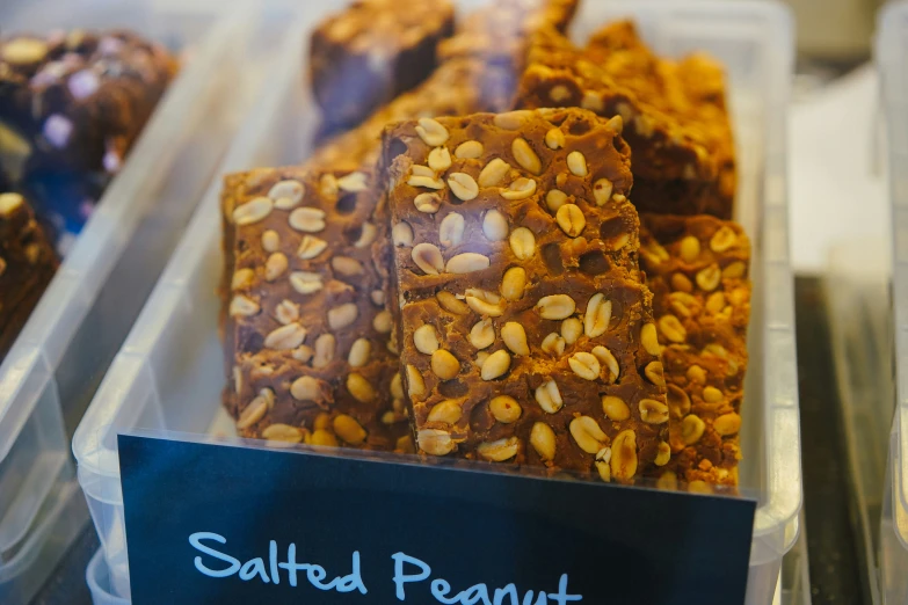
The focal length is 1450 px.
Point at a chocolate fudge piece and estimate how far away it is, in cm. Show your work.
Location: (524, 293)
Endpoints: (476, 116), (573, 471)
Size in pixels = sqrt((573 - 476)^2 + (471 - 116)^2) = 368 px
Physical size ≈ 11.5 cm
Depth = focal length * physical size / size in pixels = 1450 * 11.5 / 368 = 45.3 cm
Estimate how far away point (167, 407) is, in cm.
53.3
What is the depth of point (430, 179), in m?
0.464
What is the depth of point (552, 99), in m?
0.509
